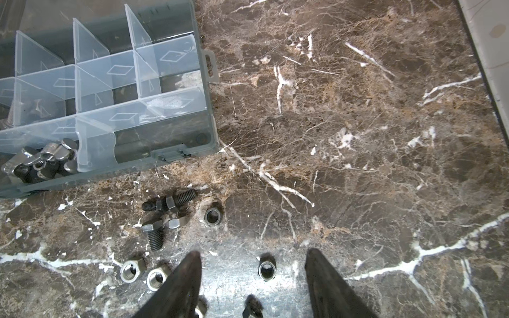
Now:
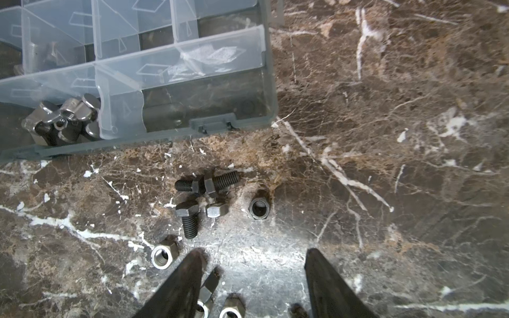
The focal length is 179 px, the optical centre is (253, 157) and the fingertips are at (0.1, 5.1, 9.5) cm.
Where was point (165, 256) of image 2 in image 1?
[133, 271]
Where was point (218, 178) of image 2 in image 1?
[178, 196]
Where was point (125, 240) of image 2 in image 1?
[96, 263]
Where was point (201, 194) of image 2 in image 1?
[165, 211]
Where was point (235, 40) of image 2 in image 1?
[184, 94]
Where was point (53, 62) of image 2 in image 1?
[36, 114]
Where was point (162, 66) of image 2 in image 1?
[130, 114]
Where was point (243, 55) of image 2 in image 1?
[192, 102]
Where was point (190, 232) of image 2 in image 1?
[155, 245]
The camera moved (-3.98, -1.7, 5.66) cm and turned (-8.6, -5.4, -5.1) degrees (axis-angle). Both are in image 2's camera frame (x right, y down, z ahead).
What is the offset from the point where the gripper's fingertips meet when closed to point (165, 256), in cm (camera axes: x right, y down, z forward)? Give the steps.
Same point in image 1: (133, 271)
Lens distortion: small
Without the rotation = (133, 271) rotated by (8.6, 5.4, 5.1) degrees = (156, 223)
Disparity in y = 223 - 256 = -33 px
Pixels from centre = 223 - 157 = 66 px
Depth = (focal length * move down - pixels from centre * move ahead) / disparity = (179 * (-1.7) - 66 * 5.66) / (-33) = (-304.3 - 373.56) / (-33) = -677.86 / (-33) = 20.5 cm
Right of the camera ~ -10.1 cm
Down from the camera ~ 10.6 cm
From the fingertips = (right, down, depth) - fingertips = (-10.1, 10.6, 20.5) - (0.1, 5.1, 9.5) = (-10.2, 5.5, 11.0) cm
If I closed now, would that point be between the fingertips? no
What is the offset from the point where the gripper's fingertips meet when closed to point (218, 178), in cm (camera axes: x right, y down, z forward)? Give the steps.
Same point in image 1: (178, 196)
Lens distortion: small
Without the rotation = (178, 196) rotated by (8.6, 5.4, 5.1) degrees = (196, 162)
Disparity in x = 196 - 218 = -22 px
Pixels from centre = 196 - 253 = -57 px
Depth = (focal length * move right - pixels from centre * move ahead) / disparity = (179 * (-3.98) - (-57) * 5.66) / (-22) = (-712.42 - (-322.62)) / (-22) = -389.8 / (-22) = 17.7 cm
Right of the camera ~ -3.5 cm
Down from the camera ~ 1.9 cm
From the fingertips = (right, down, depth) - fingertips = (-3.5, 1.9, 17.7) - (0.1, 5.1, 9.5) = (-3.6, -3.2, 8.2) cm
If I closed now, would that point be between the fingertips? no
